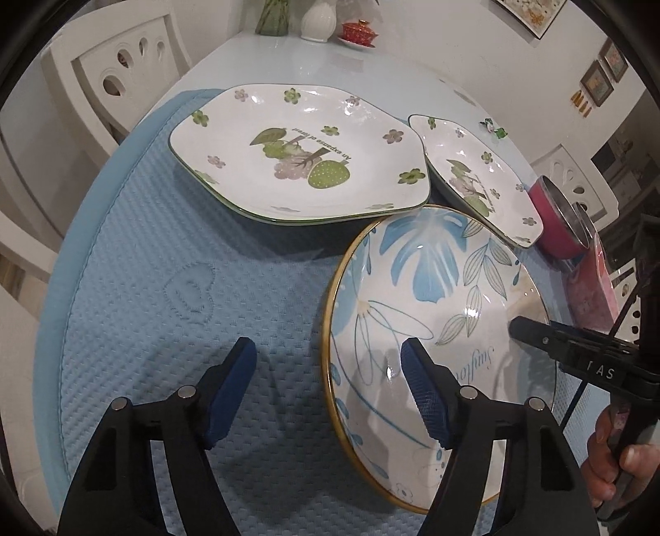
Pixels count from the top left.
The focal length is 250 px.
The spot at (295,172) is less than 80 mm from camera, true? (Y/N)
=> N
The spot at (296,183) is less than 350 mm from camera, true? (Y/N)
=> Y
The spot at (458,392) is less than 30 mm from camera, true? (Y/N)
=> N
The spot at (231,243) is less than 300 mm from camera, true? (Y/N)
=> Y
